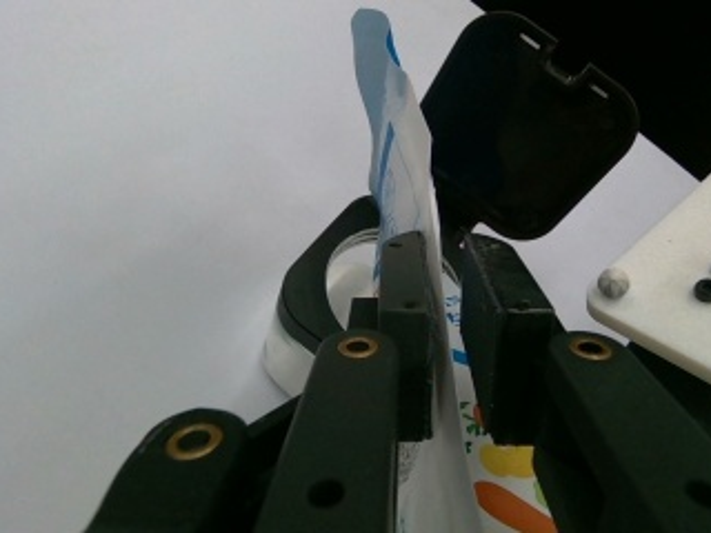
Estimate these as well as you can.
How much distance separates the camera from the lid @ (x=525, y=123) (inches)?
7.1in or so.
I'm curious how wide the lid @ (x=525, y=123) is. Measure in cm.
It's about 7.2cm across.
